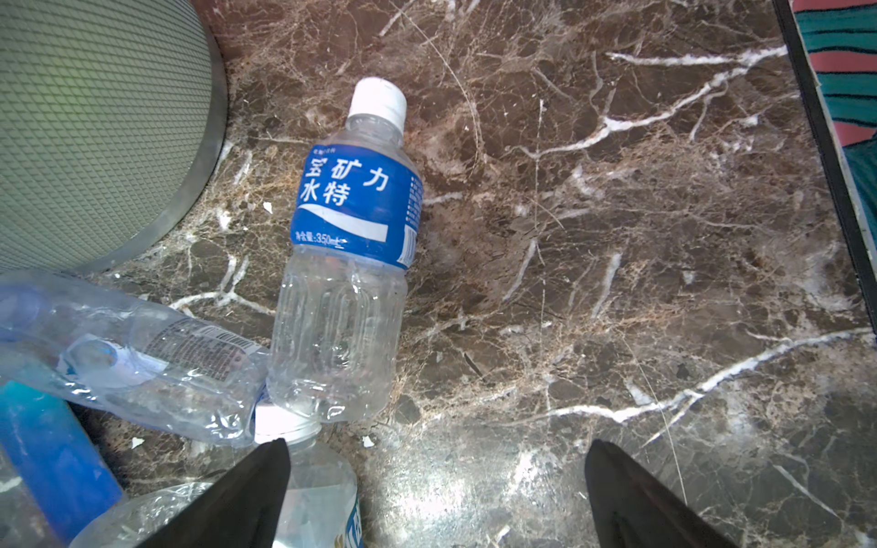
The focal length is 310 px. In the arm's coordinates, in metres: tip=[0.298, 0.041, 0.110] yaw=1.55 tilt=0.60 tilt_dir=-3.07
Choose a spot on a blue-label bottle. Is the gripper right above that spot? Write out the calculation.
Blue-label bottle: at (351, 247)
Going straight down, the gripper lands at: (441, 390)
Offset right in the image ≈ -0.038 m
Offset up in the image ≈ 0.071 m
Image right, in the arm's axes = (cos(yaw), sin(yaw)) = (cos(1.55), sin(1.55)) = (0.021, 1.000)
Image up, in the arm's axes = (-sin(yaw), cos(yaw)) = (-1.000, 0.021)
Move = offset right * image right + offset up * image up = -0.038 * (0.021, 1.000) + 0.071 * (-1.000, 0.021) = (-0.072, -0.037) m
Goal = tip + move = (0.298, 0.041) + (-0.072, -0.037) = (0.226, 0.004) m
Distance to move = sqrt((-0.072)^2 + (-0.037)^2) = 0.081 m
Lined up (within 0.02 m)? 0.081 >= 0.02, so no
